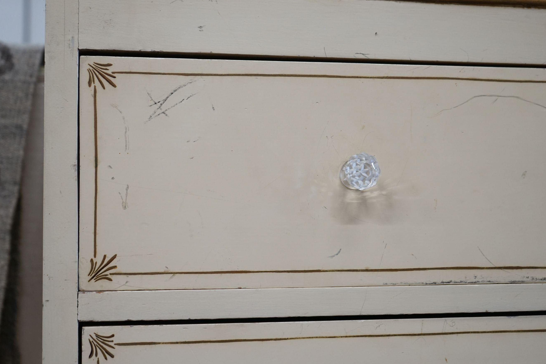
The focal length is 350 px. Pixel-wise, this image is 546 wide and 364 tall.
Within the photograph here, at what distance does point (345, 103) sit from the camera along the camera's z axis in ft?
1.27

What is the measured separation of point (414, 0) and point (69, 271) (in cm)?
49

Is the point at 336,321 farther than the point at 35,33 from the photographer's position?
No

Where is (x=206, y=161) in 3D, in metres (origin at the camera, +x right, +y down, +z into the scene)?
(-0.07, -0.02, 0.38)

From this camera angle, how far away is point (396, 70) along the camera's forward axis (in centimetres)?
39

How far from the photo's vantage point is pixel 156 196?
376 millimetres

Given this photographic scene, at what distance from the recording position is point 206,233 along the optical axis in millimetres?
381

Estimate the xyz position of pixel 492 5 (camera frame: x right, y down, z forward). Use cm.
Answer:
(26, -21, 40)

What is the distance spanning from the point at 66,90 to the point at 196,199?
180 millimetres

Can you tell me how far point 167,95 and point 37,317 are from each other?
0.57 metres

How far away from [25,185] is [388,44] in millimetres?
693

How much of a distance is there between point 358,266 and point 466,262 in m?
0.13

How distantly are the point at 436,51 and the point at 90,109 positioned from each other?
39 cm

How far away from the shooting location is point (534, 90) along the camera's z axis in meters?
0.40

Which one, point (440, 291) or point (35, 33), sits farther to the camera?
point (35, 33)

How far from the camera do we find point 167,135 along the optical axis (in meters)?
0.38

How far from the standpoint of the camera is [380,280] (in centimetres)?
40

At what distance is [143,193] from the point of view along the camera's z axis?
38cm

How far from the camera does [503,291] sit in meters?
0.41

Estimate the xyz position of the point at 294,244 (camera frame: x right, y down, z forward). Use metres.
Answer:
(0.02, 0.07, 0.39)

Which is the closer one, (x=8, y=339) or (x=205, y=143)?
(x=205, y=143)
